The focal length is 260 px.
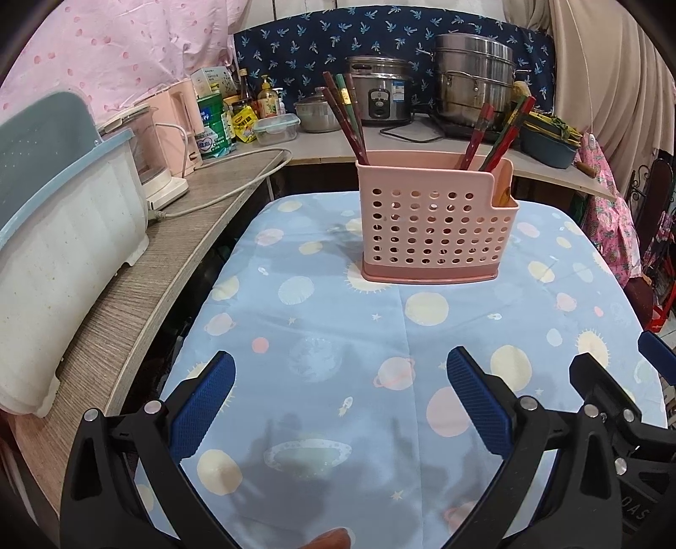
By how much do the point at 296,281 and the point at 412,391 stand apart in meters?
0.194

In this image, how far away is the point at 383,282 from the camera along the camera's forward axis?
0.314m

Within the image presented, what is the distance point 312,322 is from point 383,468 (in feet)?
0.557

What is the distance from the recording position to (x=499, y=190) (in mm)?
267

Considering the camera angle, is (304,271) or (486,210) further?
(304,271)

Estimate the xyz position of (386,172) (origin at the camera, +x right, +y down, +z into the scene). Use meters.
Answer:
(0.044, -0.093, 0.224)

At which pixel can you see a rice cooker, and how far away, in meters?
(380, 97), 0.688 meters

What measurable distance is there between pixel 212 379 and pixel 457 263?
0.917 ft

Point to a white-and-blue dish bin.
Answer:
[55, 237]

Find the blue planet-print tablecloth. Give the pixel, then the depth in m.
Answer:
[338,338], 0.263 m

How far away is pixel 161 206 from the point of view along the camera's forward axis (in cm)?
39.5

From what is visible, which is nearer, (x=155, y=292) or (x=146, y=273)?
(x=155, y=292)

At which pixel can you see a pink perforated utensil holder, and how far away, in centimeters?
(435, 220), 24.9 centimeters

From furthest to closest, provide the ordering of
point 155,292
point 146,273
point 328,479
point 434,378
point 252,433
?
point 146,273 > point 155,292 > point 434,378 > point 252,433 > point 328,479

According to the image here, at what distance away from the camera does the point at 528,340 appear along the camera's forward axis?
0.742ft

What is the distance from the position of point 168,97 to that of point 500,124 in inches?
37.77

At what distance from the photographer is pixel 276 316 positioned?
29.1 centimetres

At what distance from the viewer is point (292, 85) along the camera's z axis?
3.071 ft

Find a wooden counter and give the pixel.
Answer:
(140,296)

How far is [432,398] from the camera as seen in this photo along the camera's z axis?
0.671 ft

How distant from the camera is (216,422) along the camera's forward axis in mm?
201

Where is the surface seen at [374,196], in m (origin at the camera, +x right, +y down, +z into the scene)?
(0.035, -0.076, 0.246)
